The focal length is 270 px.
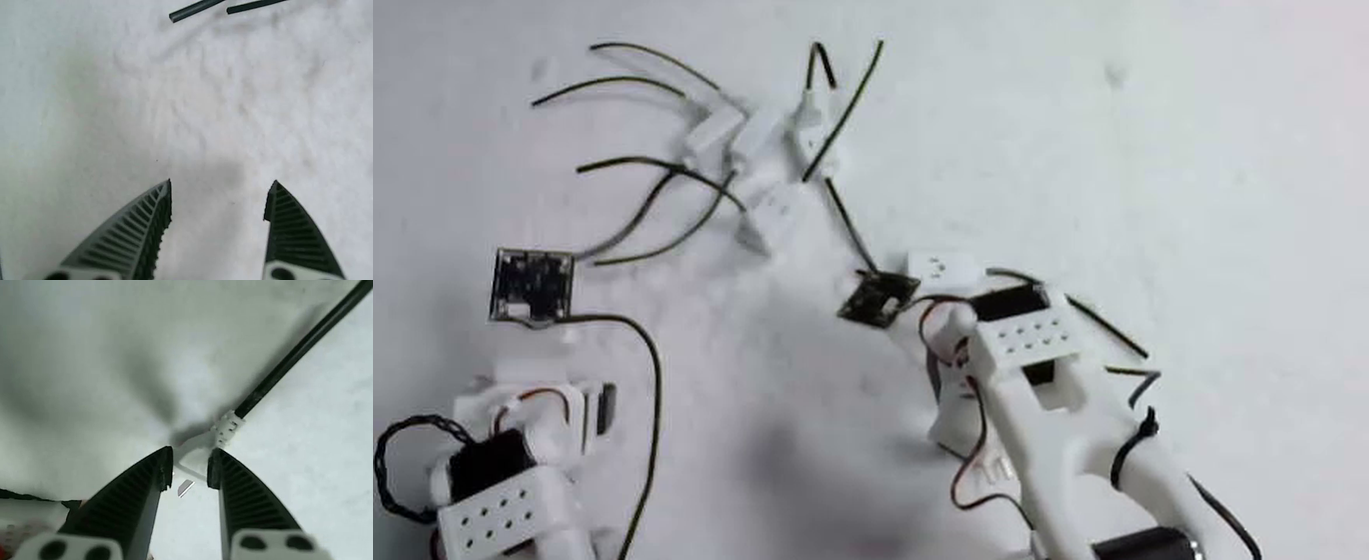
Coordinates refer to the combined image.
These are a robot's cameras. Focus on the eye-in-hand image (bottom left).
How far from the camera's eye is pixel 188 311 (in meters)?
0.095

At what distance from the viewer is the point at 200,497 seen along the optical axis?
147 millimetres

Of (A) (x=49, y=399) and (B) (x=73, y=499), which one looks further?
(B) (x=73, y=499)

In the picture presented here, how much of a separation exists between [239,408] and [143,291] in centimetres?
5.6

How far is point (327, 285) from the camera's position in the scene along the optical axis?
0.085m

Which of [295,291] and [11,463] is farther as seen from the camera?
[11,463]

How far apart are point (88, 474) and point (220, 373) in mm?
92

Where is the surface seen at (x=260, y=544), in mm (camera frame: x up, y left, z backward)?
(-34, -20, -74)

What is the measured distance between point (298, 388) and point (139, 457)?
3.16 inches

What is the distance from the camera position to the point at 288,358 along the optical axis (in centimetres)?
9.8

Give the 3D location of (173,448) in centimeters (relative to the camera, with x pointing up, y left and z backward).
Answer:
(-1.4, 0.6, -13.1)

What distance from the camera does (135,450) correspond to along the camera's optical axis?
135mm

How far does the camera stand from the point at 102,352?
10.9 centimetres

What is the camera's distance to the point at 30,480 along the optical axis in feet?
0.522

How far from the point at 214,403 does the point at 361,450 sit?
6.7 centimetres

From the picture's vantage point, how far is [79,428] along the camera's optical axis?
132 mm

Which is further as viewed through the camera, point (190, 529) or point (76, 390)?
point (190, 529)

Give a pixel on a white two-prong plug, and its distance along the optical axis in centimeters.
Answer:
(202, 449), 11.8 centimeters
